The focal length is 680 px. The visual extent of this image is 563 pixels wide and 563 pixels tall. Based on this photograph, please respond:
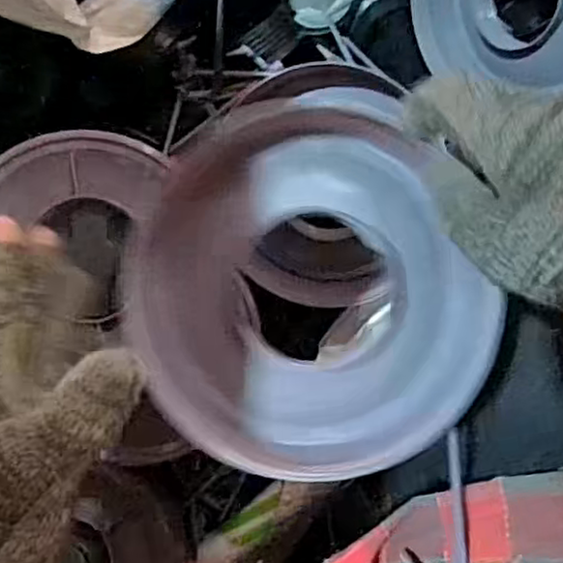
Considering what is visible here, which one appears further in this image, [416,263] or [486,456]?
[486,456]

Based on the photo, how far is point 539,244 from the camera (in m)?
0.24

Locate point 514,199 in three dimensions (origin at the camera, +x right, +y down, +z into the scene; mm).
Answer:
(83, -29, 237)

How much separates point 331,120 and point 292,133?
0.062ft

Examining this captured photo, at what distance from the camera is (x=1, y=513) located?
9.42 inches

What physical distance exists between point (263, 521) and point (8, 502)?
11.48 inches

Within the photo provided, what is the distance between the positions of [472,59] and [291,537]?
0.40 metres

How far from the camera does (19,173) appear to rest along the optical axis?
0.40 metres

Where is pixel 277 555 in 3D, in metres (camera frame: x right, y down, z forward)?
(-0.003, 0.221, 0.561)

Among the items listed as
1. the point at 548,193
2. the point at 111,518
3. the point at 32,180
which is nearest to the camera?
the point at 548,193

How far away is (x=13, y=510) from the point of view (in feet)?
0.79

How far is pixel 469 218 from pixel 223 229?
116 millimetres

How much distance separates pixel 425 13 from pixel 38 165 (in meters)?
0.30

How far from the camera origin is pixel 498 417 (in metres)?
0.41

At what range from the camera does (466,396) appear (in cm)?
29.7

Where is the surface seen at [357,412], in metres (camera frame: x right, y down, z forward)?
(0.037, 0.063, 0.328)

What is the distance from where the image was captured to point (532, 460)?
39.6 cm

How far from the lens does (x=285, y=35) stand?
555mm

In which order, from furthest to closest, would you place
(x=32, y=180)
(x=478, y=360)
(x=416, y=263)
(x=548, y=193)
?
1. (x=32, y=180)
2. (x=416, y=263)
3. (x=478, y=360)
4. (x=548, y=193)

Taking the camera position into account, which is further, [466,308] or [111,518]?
[111,518]

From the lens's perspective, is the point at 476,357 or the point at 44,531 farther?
the point at 476,357

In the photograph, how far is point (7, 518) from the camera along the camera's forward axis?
0.24m
